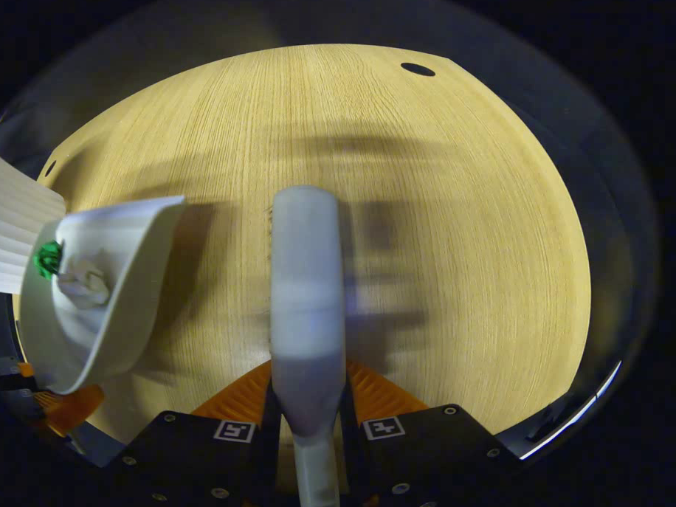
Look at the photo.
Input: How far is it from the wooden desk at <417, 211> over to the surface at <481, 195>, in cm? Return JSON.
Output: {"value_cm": 7.4}
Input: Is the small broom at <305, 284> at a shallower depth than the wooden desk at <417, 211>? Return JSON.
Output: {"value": true}
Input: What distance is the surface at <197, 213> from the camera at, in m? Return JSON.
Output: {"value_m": 0.165}
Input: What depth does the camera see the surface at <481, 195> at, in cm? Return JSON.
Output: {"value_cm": 18.0}
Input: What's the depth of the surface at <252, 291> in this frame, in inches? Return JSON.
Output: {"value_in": 6.1}
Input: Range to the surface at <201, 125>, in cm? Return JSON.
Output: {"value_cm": 18.9}
